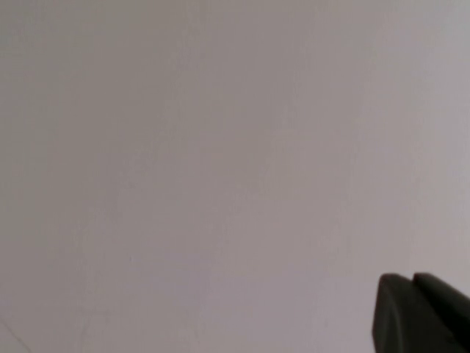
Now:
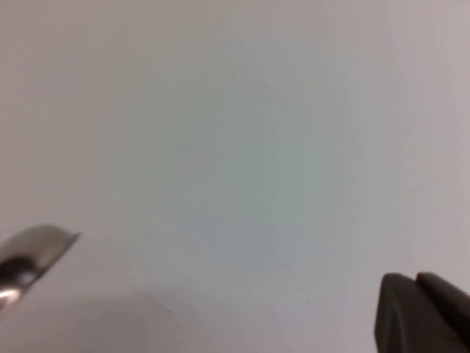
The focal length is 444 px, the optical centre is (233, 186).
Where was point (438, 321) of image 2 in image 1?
on the gripper
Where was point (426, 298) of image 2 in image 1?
on the gripper
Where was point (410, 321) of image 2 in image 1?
on the gripper
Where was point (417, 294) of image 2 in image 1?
on the gripper
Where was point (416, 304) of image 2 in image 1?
on the gripper
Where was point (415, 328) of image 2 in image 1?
on the gripper
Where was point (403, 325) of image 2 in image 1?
on the gripper
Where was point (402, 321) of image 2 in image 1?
on the gripper
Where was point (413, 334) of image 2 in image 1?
on the gripper
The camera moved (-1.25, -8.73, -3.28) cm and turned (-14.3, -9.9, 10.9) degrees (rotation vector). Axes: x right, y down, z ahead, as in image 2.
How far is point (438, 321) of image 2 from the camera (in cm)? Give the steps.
In image 1: it moves with the camera, so can't triangulate
Depth by eye: about 8.9 cm
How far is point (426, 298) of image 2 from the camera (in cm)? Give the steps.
In image 1: it moves with the camera, so can't triangulate
Depth by eye: about 9.8 cm
